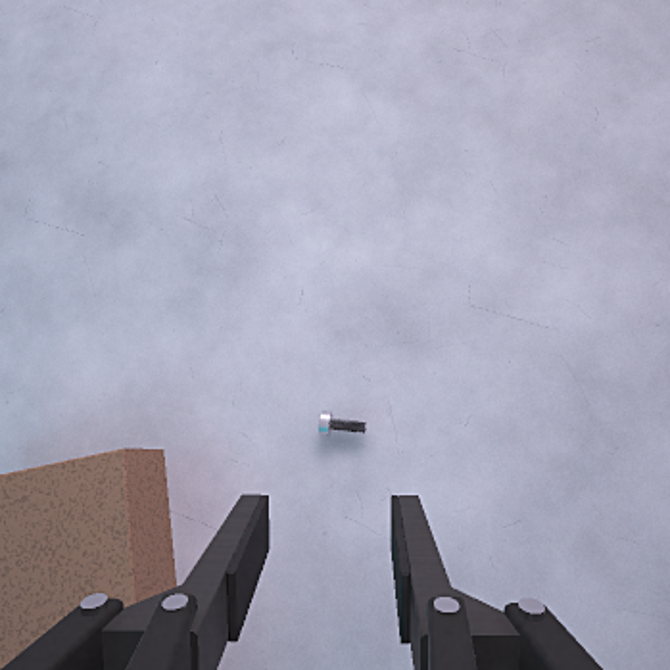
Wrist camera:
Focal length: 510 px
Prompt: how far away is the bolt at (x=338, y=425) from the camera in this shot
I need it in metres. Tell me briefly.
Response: The bolt at (x=338, y=425) lies at roughly 0.248 metres from the camera.

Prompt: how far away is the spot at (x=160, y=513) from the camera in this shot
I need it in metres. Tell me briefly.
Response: The spot at (x=160, y=513) lies at roughly 0.247 metres from the camera.

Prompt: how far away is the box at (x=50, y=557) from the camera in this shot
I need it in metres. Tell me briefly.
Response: The box at (x=50, y=557) lies at roughly 0.221 metres from the camera.

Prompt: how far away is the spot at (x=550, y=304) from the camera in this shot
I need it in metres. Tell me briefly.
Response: The spot at (x=550, y=304) lies at roughly 0.253 metres from the camera.

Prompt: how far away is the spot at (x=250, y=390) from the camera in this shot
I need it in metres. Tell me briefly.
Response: The spot at (x=250, y=390) lies at roughly 0.266 metres from the camera.

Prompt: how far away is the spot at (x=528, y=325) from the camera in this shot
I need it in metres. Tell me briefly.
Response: The spot at (x=528, y=325) lies at roughly 0.253 metres from the camera.

